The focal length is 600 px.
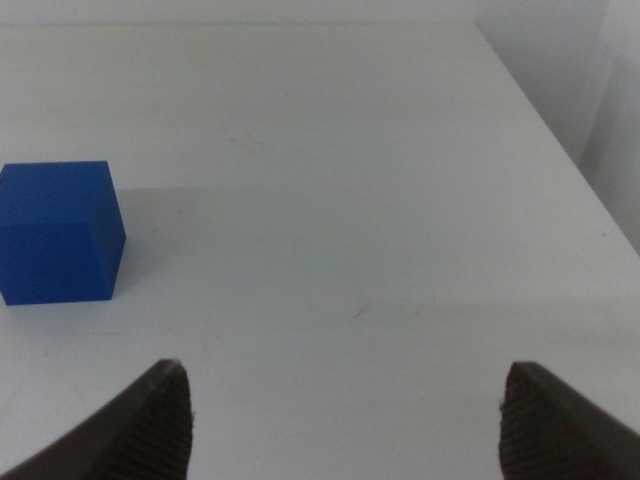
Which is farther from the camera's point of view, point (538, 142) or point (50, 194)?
point (538, 142)

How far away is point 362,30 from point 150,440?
562mm

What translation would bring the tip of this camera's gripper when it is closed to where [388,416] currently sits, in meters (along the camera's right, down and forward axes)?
(0.023, 0.044, 0.138)

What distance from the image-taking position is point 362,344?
287 mm

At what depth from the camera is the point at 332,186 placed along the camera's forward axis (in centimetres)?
38.8

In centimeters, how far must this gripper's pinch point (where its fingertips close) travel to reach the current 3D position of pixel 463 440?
14.9

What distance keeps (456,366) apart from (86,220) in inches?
7.14

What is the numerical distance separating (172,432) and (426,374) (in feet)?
0.615

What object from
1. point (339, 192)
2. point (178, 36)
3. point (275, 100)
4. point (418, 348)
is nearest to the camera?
point (418, 348)

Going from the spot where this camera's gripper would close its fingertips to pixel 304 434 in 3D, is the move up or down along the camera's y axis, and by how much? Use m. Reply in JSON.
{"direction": "down", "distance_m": 0.049}

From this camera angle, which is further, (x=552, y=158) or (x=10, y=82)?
(x=10, y=82)

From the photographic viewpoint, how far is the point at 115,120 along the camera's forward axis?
17.56 inches

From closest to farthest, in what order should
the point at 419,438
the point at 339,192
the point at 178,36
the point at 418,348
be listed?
1. the point at 419,438
2. the point at 418,348
3. the point at 339,192
4. the point at 178,36

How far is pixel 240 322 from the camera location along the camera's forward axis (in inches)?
11.68

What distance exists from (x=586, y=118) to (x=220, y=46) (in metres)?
0.400

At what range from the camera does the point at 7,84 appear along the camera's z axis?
48.4 centimetres

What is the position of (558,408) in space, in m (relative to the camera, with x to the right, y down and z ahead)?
(0.037, 0.026, 0.094)

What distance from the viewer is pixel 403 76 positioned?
1.696 feet

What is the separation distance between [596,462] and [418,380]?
193 mm

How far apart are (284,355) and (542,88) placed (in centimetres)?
52.5

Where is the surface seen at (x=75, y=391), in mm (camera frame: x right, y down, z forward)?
(-107, 66, 264)

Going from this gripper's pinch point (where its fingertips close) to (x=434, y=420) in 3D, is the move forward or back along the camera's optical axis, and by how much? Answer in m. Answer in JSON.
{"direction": "forward", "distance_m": 0.137}

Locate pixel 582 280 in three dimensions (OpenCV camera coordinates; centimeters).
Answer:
(14.0, 2.2, 32.4)

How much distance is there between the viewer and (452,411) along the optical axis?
259mm

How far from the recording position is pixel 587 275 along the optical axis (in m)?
0.327

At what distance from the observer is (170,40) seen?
56.4 centimetres
